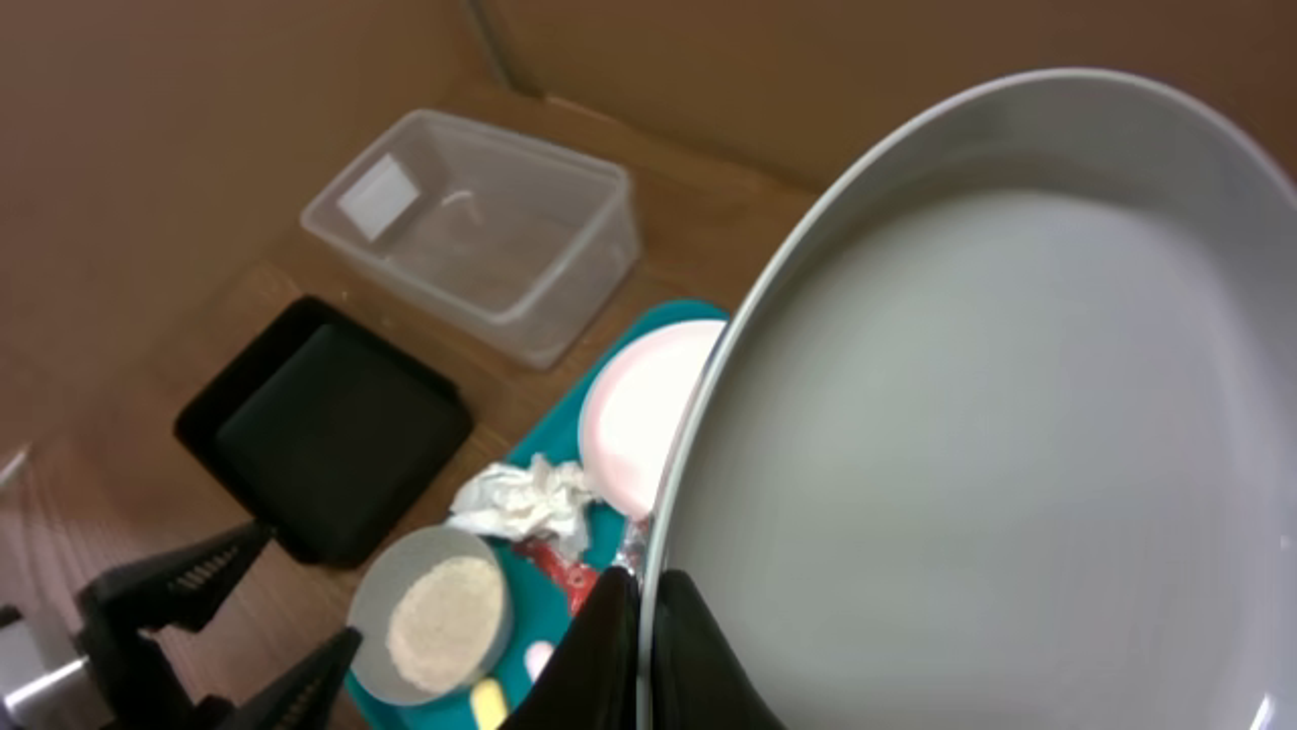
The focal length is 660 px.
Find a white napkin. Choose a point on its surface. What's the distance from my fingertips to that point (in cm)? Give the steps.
Where the fingertips would meet: at (641, 603), depth ~ 9.5 cm
White napkin: at (515, 503), depth ~ 48.0 cm
Forward = object depth - fingertip depth = 48.0 - 9.5 = 38.5 cm
Right of the fingertips ~ -9.2 cm
Down from the fingertips ~ 6.9 cm
Distance = sqrt(forward**2 + right**2 + down**2) = sqrt(38.5**2 + (-9.2)**2 + 6.9**2) = 40.2 cm
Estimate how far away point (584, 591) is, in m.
0.470
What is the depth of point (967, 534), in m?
0.133
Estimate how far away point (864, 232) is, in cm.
12.6
